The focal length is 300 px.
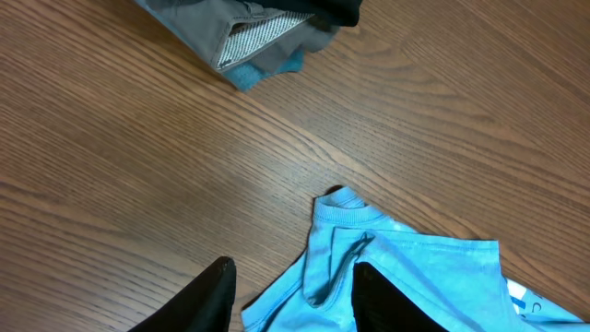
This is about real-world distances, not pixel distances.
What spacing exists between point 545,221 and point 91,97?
1.647 ft

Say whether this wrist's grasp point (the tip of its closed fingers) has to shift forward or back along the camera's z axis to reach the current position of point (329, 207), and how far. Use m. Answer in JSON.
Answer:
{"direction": "forward", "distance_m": 0.198}

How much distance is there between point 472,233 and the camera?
0.335 metres

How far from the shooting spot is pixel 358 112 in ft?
1.009

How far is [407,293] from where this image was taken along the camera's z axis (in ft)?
1.008

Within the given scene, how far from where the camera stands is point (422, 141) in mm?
322

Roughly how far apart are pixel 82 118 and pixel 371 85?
0.897 feet

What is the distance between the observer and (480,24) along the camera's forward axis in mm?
335

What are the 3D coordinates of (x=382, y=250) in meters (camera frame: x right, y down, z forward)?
(0.085, 0.083, 0.296)

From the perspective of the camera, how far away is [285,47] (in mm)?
213

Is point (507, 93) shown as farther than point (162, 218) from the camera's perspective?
Yes

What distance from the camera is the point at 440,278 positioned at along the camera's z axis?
0.323 m

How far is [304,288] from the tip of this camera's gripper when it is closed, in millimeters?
213

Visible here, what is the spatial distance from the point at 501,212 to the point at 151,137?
38.2 cm

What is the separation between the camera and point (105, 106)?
0.862 ft

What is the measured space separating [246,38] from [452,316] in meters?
0.337

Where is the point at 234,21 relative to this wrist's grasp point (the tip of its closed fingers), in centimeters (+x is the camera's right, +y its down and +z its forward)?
(-3.4, -11.6, 7.4)

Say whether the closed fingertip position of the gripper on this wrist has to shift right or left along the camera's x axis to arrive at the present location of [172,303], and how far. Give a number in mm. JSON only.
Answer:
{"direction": "left", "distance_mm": 25}

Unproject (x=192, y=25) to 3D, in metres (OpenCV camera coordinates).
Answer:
(-0.061, -0.083, 0.176)

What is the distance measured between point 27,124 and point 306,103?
0.244 meters

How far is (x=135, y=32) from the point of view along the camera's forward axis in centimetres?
26.7

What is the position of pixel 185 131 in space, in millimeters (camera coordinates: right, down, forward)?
(-102, -33, 276)

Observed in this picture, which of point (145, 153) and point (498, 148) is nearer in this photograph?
point (145, 153)

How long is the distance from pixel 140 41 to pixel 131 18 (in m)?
0.021

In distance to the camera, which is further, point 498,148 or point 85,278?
point 498,148
